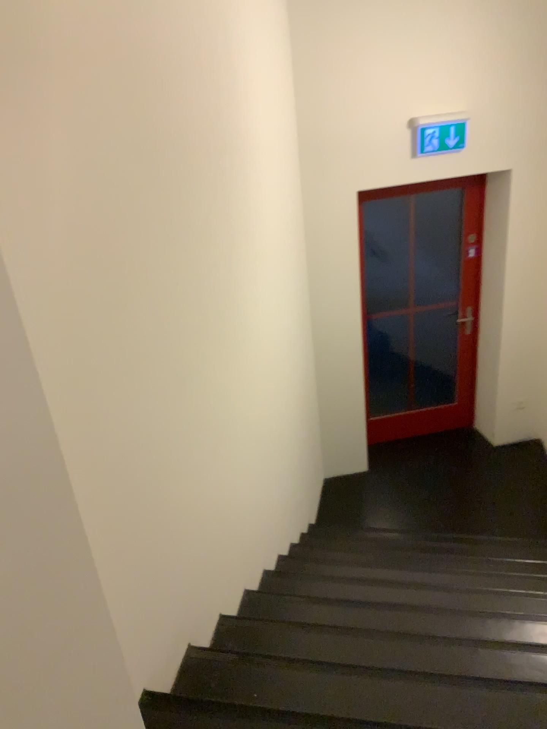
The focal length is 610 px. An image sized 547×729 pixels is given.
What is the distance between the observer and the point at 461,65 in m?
3.61

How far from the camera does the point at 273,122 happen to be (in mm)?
3131

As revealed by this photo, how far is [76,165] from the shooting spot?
47.2 inches

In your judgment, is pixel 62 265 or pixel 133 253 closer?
pixel 62 265

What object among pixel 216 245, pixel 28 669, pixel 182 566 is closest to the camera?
pixel 28 669

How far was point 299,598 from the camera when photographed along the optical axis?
7.62 feet

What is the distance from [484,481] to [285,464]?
1.89 m

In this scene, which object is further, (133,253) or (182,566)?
(182,566)

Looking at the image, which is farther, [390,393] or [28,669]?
[390,393]

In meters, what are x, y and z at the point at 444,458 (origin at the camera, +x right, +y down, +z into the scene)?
(1.33, 0.79, 4.71)

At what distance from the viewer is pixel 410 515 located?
13.3 feet

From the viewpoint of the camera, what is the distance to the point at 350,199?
378 centimetres

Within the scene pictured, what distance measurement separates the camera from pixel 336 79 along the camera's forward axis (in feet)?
11.5

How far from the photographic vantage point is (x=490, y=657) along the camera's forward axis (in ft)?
5.76

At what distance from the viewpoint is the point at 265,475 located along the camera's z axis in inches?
112

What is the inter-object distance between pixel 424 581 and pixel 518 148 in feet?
9.03

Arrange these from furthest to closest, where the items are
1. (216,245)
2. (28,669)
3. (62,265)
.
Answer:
(216,245) > (62,265) > (28,669)

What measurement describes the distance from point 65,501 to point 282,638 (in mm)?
1318

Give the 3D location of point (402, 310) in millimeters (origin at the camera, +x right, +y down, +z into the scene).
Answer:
(992, -354, 4660)

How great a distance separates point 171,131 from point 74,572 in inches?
49.5

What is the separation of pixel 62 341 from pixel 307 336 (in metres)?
2.89

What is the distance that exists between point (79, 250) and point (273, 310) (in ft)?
6.08

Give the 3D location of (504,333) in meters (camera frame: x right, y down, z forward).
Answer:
(1.66, -0.17, 4.34)
